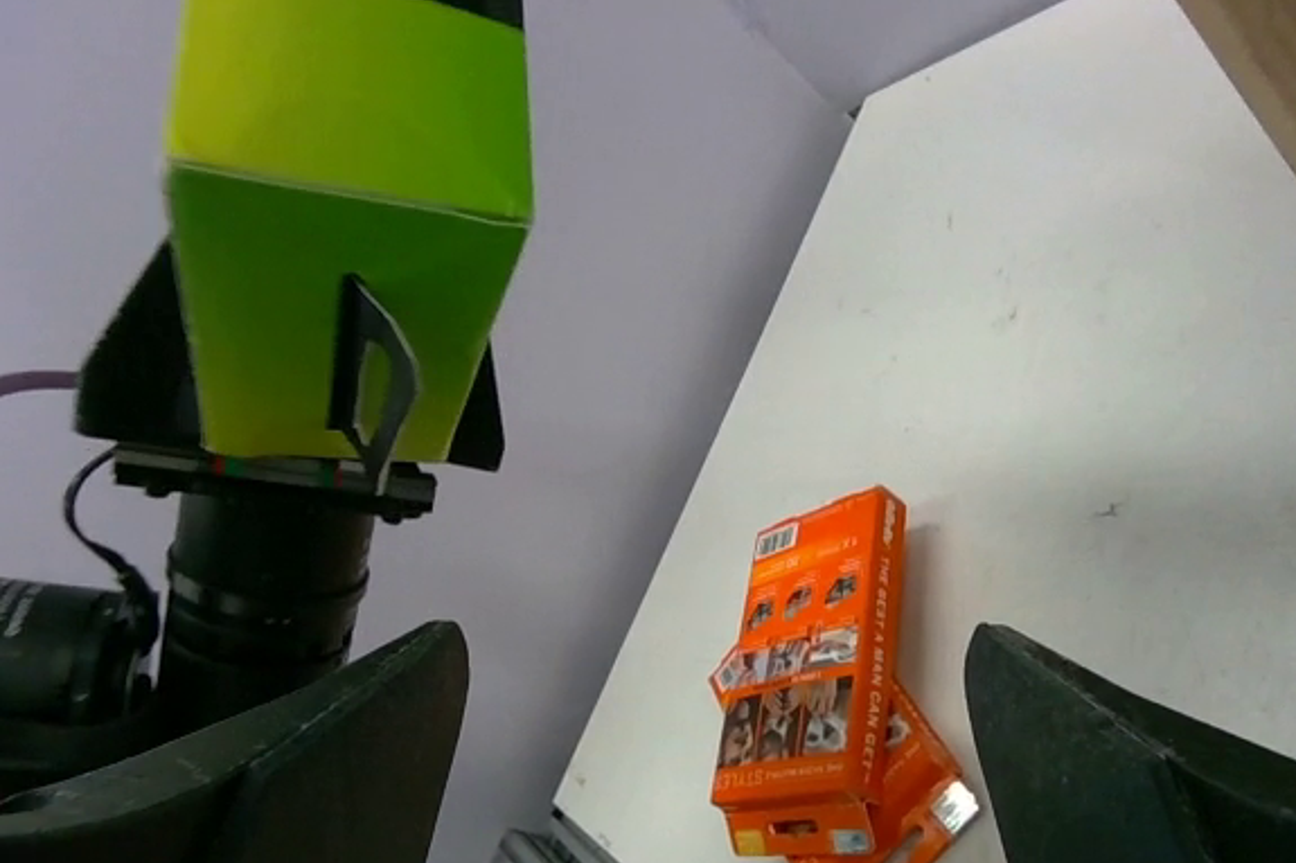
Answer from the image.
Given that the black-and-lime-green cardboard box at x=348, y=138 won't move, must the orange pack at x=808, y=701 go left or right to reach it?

left

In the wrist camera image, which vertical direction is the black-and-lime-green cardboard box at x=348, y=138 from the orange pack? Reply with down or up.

up

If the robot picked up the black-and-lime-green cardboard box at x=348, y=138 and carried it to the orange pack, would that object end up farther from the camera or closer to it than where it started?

farther

